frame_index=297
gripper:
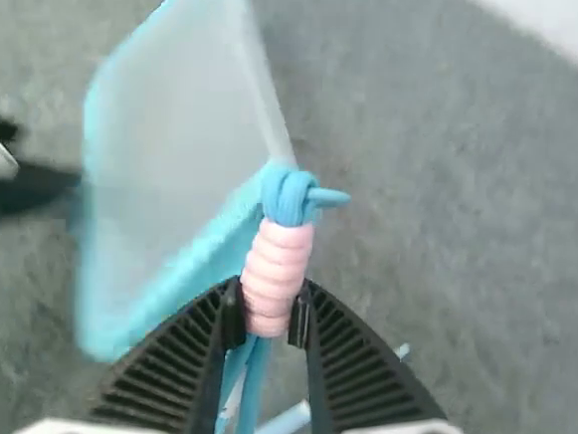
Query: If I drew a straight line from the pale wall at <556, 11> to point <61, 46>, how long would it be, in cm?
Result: Measured point to point, the pale wall at <556, 11> and point <61, 46> are 38.2 centimeters apart.
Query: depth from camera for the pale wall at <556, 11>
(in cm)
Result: Relative to the camera, the pale wall at <556, 11> sits at a depth of 36.1 centimeters.
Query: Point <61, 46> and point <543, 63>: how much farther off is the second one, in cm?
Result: The camera's distance to point <543, 63> is greater than its distance to point <61, 46> by 5.4 centimeters.
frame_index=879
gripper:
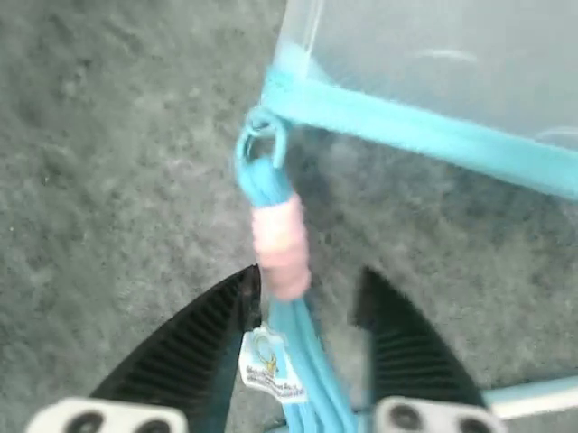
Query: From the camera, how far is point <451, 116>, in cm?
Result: From the lens, point <451, 116> is about 12.3 centimeters away.
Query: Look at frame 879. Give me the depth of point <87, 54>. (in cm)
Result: The z-distance from the camera to point <87, 54> is 11.6 centimeters.
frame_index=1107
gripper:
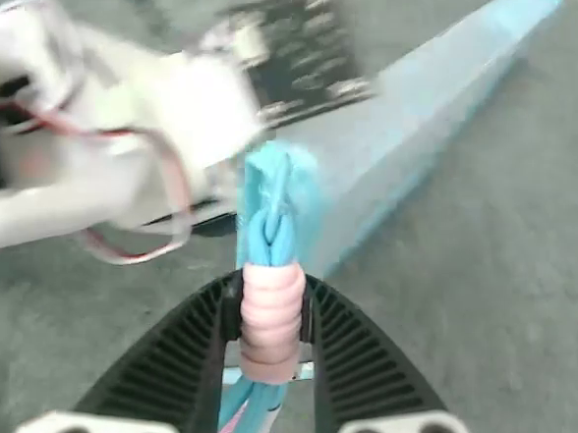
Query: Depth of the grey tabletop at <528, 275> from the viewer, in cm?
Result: The photo places the grey tabletop at <528, 275> at a depth of 34.2 centimeters.
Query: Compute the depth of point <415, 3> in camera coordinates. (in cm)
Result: Point <415, 3> is at a depth of 33.1 centimeters.
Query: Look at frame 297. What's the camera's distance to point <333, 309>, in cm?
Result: The camera sees point <333, 309> at a depth of 11.9 centimeters.
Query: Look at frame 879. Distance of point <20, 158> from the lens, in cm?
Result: The camera's distance to point <20, 158> comes out to 12.7 centimeters.
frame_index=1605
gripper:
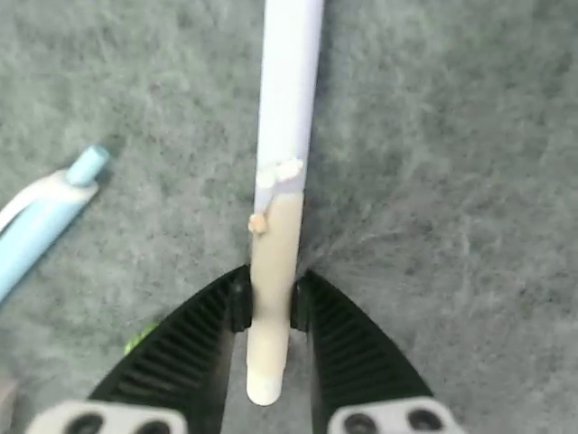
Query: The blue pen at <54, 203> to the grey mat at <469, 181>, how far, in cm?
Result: Taking depth into account, the blue pen at <54, 203> and the grey mat at <469, 181> are 10.8 centimeters apart.
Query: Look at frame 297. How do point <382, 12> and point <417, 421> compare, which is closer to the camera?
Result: The nearer to the camera, of point <382, 12> and point <417, 421>, is point <417, 421>.
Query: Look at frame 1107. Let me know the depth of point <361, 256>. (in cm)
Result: In camera coordinates, point <361, 256> has a depth of 31.7 centimeters.
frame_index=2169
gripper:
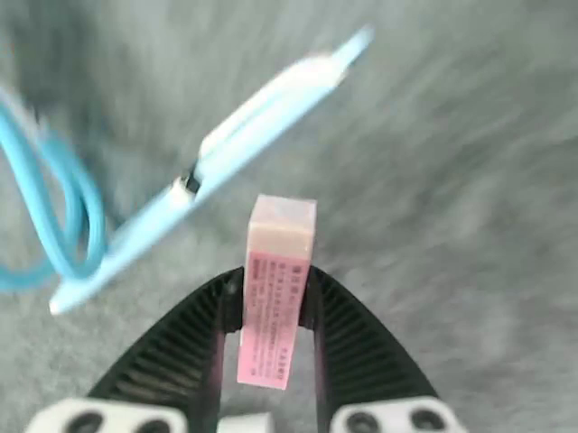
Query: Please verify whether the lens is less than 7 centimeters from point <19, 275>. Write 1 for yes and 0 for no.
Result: 0
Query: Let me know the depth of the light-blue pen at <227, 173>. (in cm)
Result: The range from the camera to the light-blue pen at <227, 173> is 13.9 centimeters.
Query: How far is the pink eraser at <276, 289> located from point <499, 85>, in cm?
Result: The distance of the pink eraser at <276, 289> from point <499, 85> is about 9.8 centimeters.
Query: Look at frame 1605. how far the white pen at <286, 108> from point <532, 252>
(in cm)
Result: The white pen at <286, 108> and point <532, 252> sit about 8.0 centimeters from each other.
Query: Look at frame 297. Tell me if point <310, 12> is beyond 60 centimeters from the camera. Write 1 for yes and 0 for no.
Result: 0
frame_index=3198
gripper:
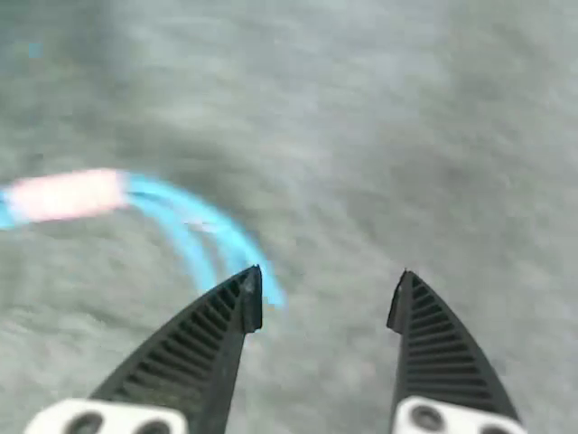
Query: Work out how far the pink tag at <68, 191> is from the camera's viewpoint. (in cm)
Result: The camera sees the pink tag at <68, 191> at a depth of 18.9 centimeters.
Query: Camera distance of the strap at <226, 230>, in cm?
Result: The distance from the camera to the strap at <226, 230> is 19.7 centimeters.
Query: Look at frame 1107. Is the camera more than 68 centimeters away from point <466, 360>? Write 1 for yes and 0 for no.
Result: 0
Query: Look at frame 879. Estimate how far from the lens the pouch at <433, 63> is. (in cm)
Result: The pouch at <433, 63> lies at roughly 11.7 centimeters from the camera.
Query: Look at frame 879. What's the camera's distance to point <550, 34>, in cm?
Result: Point <550, 34> has a depth from the camera of 11.5 centimeters.
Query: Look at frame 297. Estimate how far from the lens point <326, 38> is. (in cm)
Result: Point <326, 38> sits 35.3 centimeters from the camera.
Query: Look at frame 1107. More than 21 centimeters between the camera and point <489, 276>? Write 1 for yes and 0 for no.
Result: 1
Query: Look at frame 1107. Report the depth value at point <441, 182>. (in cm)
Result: From where the picture was taken, point <441, 182> is about 33.1 centimeters away.
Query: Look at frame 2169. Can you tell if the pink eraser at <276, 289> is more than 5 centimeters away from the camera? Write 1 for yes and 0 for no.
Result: 1
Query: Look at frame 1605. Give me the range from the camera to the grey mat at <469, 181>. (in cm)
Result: Along the camera's viewing axis, the grey mat at <469, 181> is 10.6 centimeters out.
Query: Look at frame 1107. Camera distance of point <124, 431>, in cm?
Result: Seen from the camera, point <124, 431> lies at a depth of 7.3 centimeters.
